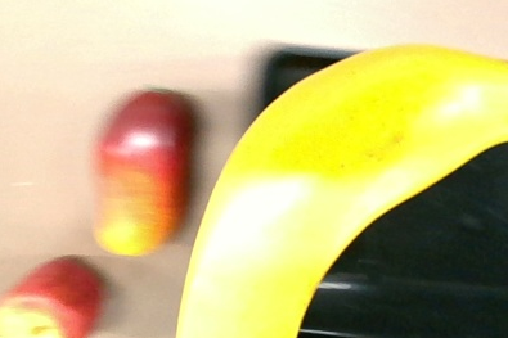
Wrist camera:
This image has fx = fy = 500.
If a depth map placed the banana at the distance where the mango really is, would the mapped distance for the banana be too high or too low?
too high
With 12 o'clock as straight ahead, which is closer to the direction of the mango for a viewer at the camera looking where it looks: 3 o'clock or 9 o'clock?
9 o'clock
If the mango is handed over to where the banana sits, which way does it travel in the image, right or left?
right
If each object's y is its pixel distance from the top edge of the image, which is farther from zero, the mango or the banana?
the banana
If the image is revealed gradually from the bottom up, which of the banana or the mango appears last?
the mango
